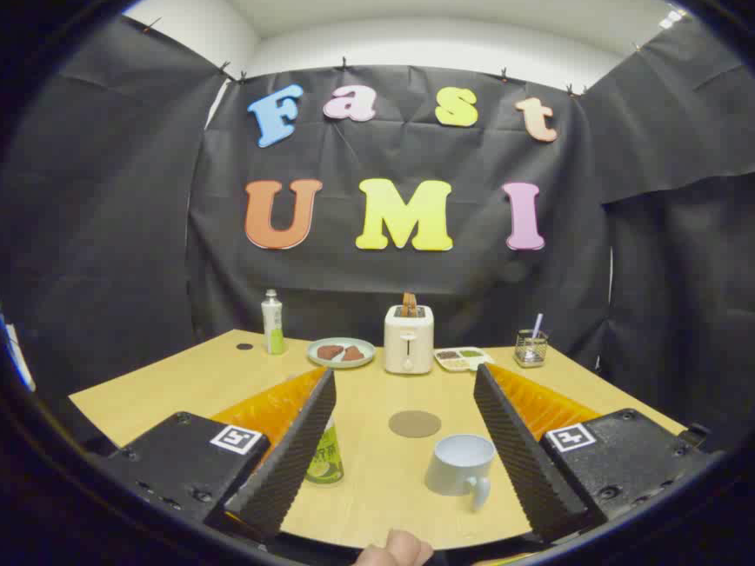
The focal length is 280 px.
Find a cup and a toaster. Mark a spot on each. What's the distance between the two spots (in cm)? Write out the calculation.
Cup: at (461, 464), depth ≈ 21.9 cm
Toaster: at (409, 338), depth ≈ 64.1 cm
Gap in the image plane ≈ 6.9 cm
Depth gap = 64.1 - 21.9 = 42.2 cm
Distance = √(gap in the image plane² + depth gap²) = √(6.9² + 42.2²) = 42.8 cm
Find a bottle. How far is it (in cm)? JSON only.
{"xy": [324, 457], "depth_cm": 21.2}
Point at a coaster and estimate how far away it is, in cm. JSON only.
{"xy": [414, 423], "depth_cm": 41.9}
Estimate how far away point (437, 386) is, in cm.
58.3
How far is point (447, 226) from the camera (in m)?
1.010
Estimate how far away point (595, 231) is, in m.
1.010
